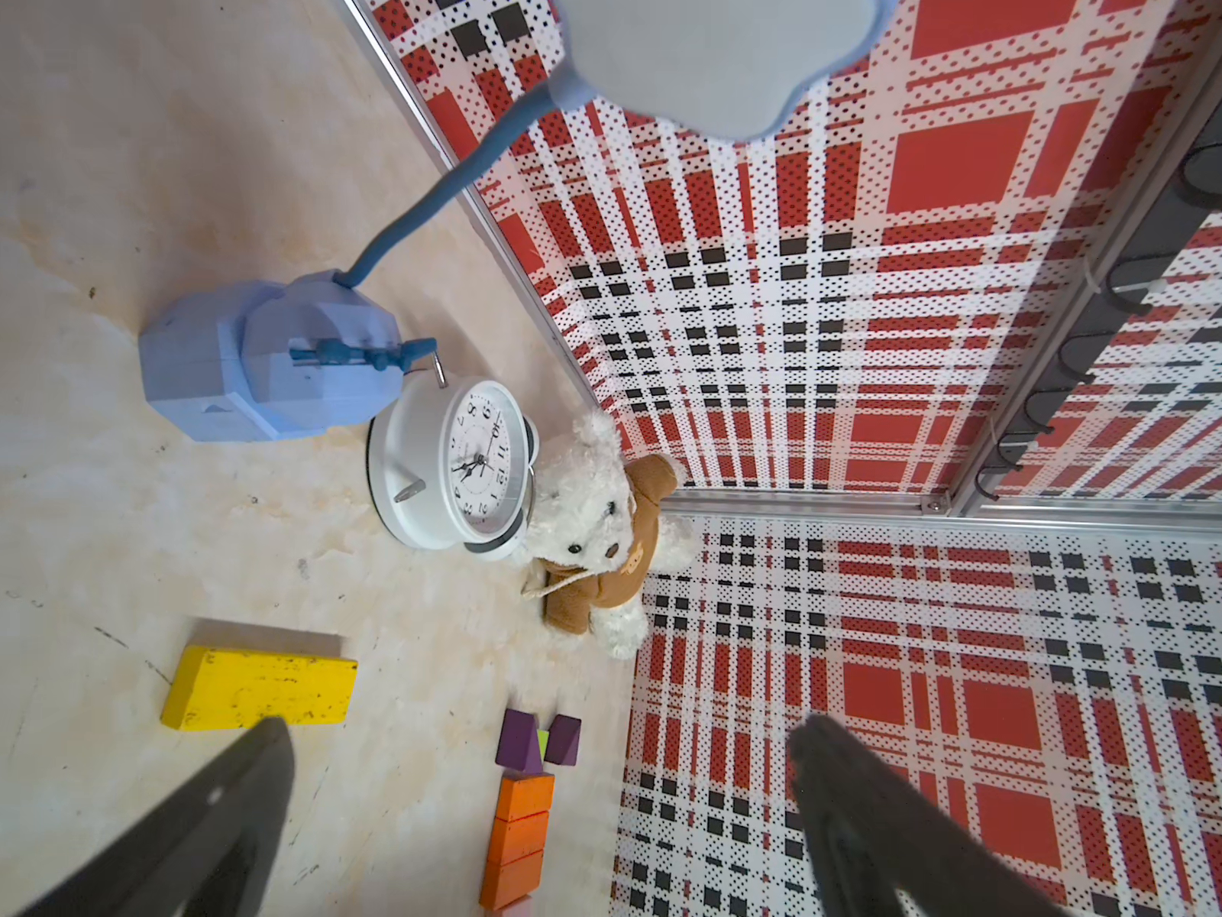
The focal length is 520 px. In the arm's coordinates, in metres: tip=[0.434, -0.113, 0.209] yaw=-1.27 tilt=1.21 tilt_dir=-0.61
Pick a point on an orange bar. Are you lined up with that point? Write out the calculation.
Orange bar: at (520, 835)
Spot straight below the gripper: (38, 652)
Offset right in the image ~ 0.343 m
Offset up in the image ~ -0.206 m
Image right, in the arm's axes = (cos(yaw), sin(yaw)) = (cos(-1.27), sin(-1.27)) = (0.296, -0.955)
Image up, in the arm's axes = (-sin(yaw), cos(yaw)) = (0.955, 0.296)
Move = offset right * image right + offset up * image up = 0.343 * (0.296, -0.955) + (-0.206) * (0.955, 0.296) = (-0.095, -0.389) m
New position = tip + move = (0.434, -0.113) + (-0.095, -0.389) = (0.339, -0.502) m
Length of the move = sqrt((-0.095)**2 + (-0.389)**2) = 0.400 m
Lined up (within 0.02 m)? 0.400 >= 0.02, so no
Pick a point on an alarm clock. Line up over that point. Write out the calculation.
Alarm clock: at (449, 453)
Spot straight below the gripper: (38, 652)
Offset right in the image ~ 0.151 m
Offset up in the image ~ 0.081 m
Image right, in the arm's axes = (cos(yaw), sin(yaw)) = (cos(-1.27), sin(-1.27)) = (0.296, -0.955)
Image up, in the arm's axes = (-sin(yaw), cos(yaw)) = (0.955, 0.296)
Move = offset right * image right + offset up * image up = 0.151 * (0.296, -0.955) + 0.081 * (0.955, 0.296) = (0.122, -0.120) m
New position = tip + move = (0.434, -0.113) + (0.122, -0.120) = (0.556, -0.233) m
Length of the move = sqrt(0.122**2 + (-0.120)**2) = 0.171 m
Lined up to begin with (within 0.02 m)? 0.171 >= 0.02, so no
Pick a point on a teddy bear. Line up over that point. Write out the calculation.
Teddy bear: at (602, 536)
Spot straight below the gripper: (38, 652)
Offset right in the image ~ 0.327 m
Offset up in the image ~ 0.036 m
Image right, in the arm's axes = (cos(yaw), sin(yaw)) = (cos(-1.27), sin(-1.27)) = (0.296, -0.955)
Image up, in the arm's axes = (-sin(yaw), cos(yaw)) = (0.955, 0.296)
Move = offset right * image right + offset up * image up = 0.327 * (0.296, -0.955) + 0.036 * (0.955, 0.296) = (0.131, -0.302) m
New position = tip + move = (0.434, -0.113) + (0.131, -0.302) = (0.565, -0.415) m
Length of the move = sqrt(0.131**2 + (-0.302)**2) = 0.329 m
Lined up to begin with (within 0.02 m)? 0.329 >= 0.02, so no
